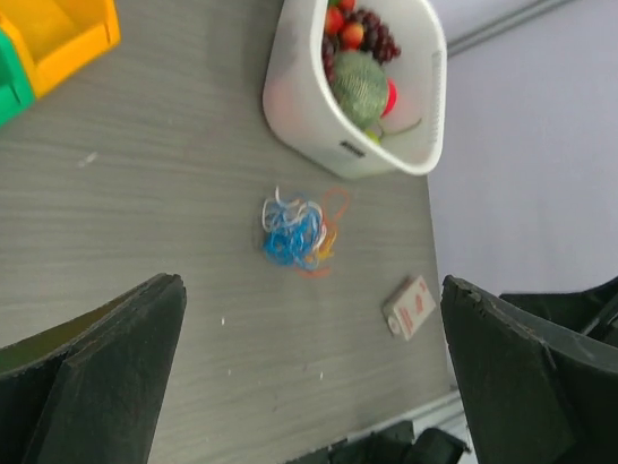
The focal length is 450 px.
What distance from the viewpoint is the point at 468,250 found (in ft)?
2.995

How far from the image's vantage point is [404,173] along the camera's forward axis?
0.884m

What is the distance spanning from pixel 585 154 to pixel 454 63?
349 millimetres

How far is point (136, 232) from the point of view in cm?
49.7

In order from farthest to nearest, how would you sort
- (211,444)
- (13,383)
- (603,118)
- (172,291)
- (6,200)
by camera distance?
1. (603,118)
2. (211,444)
3. (6,200)
4. (172,291)
5. (13,383)

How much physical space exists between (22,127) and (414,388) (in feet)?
2.323

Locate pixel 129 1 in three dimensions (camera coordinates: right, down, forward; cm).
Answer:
(-21.6, -27.7, 53.4)

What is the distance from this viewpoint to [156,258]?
509 mm

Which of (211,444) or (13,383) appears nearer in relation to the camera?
(13,383)

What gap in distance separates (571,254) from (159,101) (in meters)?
0.715

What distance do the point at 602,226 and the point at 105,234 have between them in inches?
30.02

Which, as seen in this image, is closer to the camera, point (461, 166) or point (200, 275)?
point (200, 275)

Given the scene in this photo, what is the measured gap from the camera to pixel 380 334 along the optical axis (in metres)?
0.757

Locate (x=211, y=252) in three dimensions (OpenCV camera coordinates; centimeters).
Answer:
(-12.1, 2.6, 55.7)

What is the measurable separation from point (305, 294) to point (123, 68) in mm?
376

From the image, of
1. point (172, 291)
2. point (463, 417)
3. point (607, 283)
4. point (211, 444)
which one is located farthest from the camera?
point (463, 417)

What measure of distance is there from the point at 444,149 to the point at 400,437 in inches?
23.15

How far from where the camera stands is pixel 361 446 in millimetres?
670

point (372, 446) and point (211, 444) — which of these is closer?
point (211, 444)

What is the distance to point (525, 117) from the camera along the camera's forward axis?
840 mm

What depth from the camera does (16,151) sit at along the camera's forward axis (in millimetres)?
429

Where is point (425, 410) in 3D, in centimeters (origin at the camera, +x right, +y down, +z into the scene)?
(21.3, 32.7, 80.8)

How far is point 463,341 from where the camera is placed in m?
0.125
